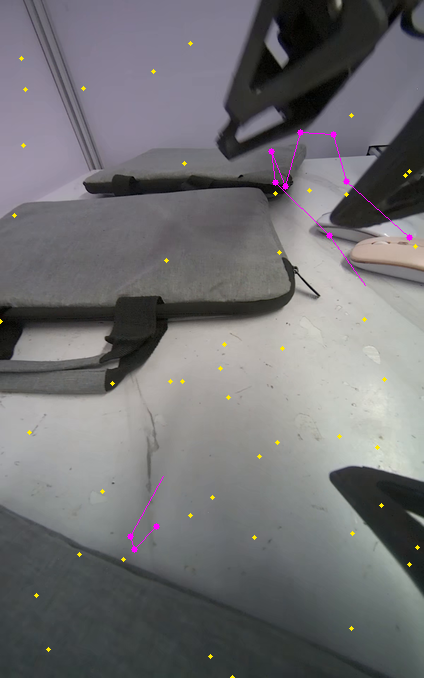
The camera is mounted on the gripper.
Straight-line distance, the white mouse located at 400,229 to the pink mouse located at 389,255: 3 inches.
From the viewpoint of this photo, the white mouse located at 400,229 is 12 inches away.
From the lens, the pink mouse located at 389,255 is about 10 inches away.
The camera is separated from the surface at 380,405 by 6 inches.
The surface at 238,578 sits 5 inches from the camera.
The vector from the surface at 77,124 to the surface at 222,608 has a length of 39 inches.
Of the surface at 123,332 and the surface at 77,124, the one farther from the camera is the surface at 77,124.
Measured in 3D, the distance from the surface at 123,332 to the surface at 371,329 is 8 inches.
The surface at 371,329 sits 8 inches from the camera.
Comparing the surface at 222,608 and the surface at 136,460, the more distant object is the surface at 136,460.
